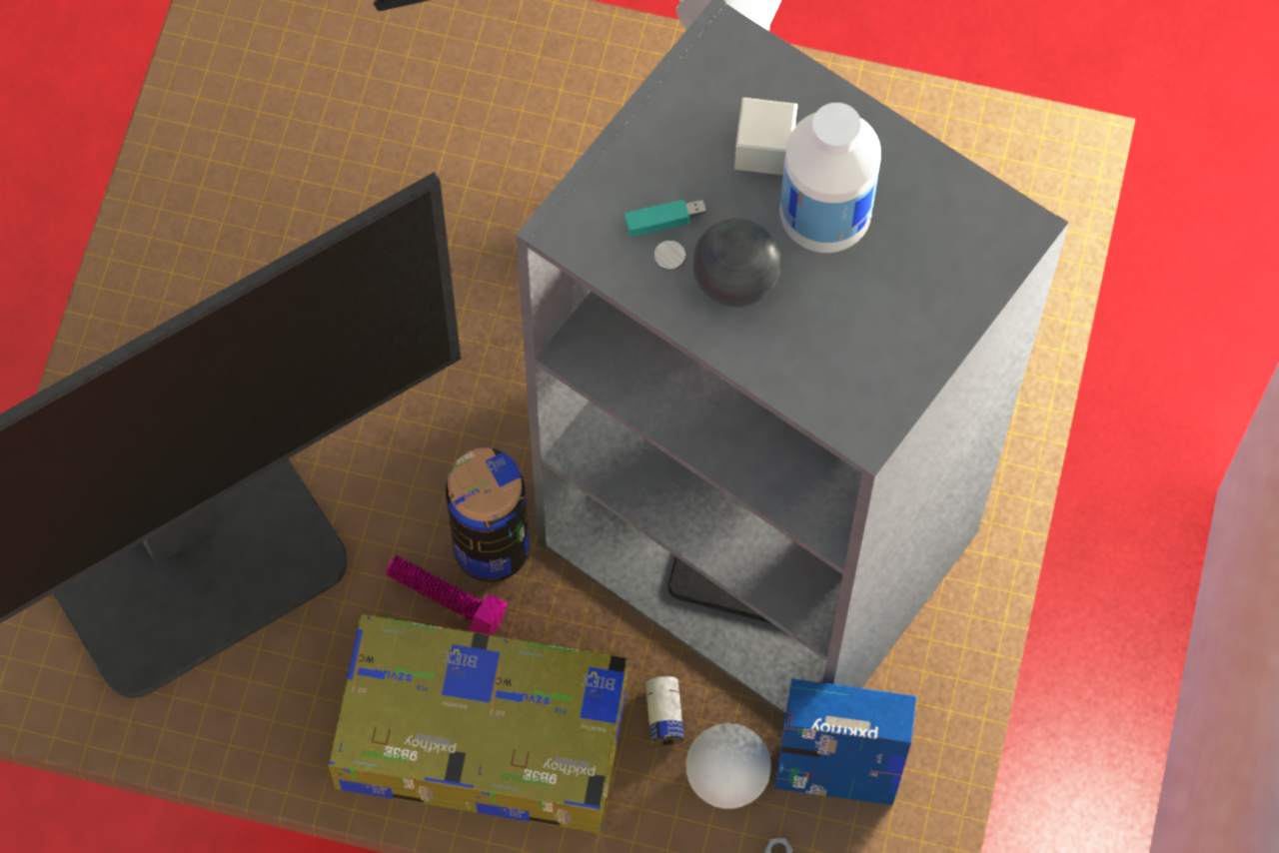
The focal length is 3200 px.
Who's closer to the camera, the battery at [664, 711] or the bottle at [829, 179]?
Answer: The bottle
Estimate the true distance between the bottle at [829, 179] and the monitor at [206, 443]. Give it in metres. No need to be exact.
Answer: Around 0.6 m
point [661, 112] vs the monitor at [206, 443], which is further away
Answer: The monitor at [206, 443]
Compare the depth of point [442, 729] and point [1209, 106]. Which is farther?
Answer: Point [1209, 106]
